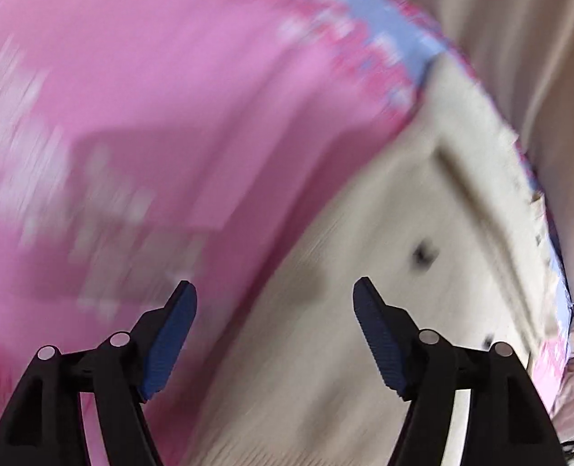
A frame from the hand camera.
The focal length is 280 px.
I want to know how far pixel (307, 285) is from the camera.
154 millimeters

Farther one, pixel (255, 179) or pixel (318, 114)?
Pixel (318, 114)

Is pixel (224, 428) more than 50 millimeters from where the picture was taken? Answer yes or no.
Yes

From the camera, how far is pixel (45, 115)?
103 millimeters

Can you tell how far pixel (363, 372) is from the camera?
162 millimeters

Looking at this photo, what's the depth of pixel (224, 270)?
137 millimeters

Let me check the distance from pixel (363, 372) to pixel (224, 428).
93 millimeters

